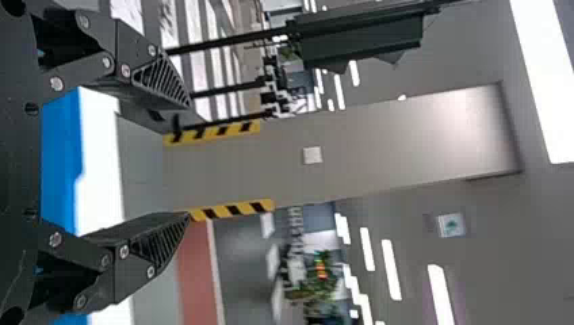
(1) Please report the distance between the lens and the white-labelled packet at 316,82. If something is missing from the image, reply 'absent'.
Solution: absent
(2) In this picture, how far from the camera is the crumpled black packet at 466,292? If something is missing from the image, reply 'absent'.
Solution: absent
